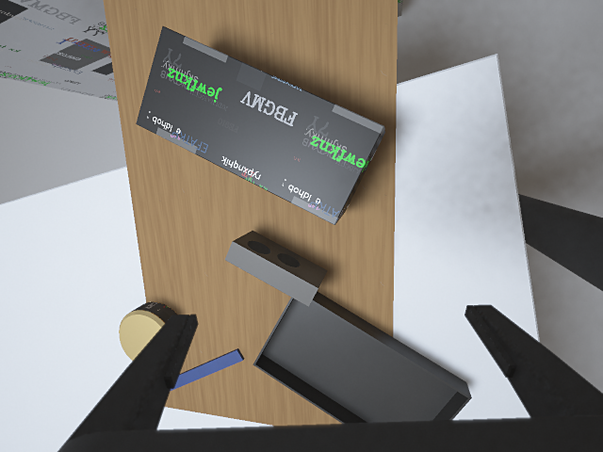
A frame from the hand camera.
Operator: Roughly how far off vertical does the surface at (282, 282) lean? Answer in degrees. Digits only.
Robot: 90
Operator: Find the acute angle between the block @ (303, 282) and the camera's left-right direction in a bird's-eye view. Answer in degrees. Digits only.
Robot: 25
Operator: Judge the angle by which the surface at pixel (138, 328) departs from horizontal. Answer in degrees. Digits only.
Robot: 0
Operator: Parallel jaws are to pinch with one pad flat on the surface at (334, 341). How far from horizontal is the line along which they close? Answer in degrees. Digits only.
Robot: 90
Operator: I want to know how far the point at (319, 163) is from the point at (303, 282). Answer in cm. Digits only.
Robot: 12
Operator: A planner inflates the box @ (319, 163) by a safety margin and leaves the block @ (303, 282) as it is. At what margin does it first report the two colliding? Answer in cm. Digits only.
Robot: 7
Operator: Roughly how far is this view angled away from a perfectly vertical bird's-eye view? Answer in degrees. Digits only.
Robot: 19
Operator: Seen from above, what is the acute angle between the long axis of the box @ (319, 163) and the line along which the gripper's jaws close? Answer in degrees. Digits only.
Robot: 27
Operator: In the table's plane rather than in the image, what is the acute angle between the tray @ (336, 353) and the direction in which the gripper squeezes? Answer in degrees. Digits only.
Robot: 30
